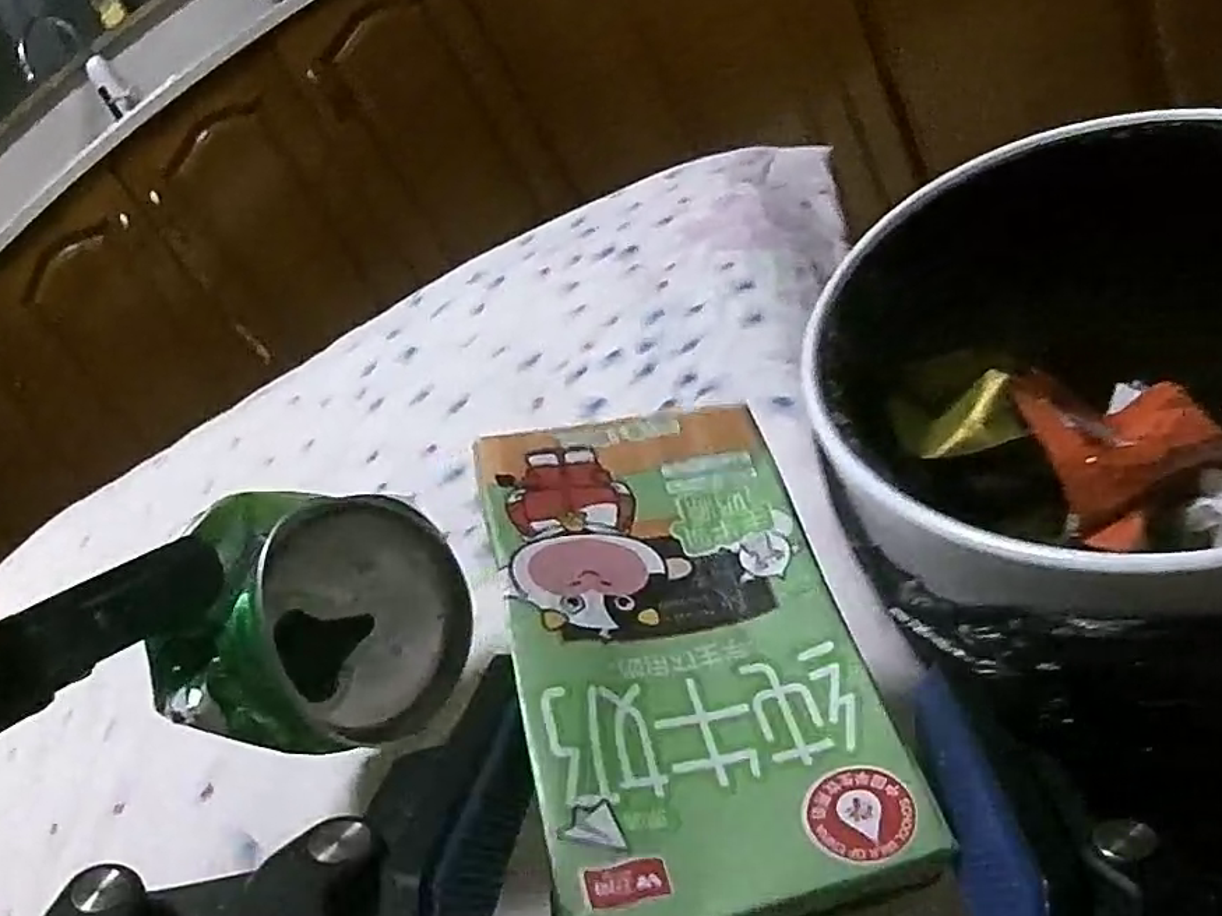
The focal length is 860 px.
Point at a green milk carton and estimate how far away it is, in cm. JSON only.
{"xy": [732, 789], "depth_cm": 9.8}
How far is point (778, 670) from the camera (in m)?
0.110
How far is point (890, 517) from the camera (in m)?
0.186
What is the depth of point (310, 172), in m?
1.353
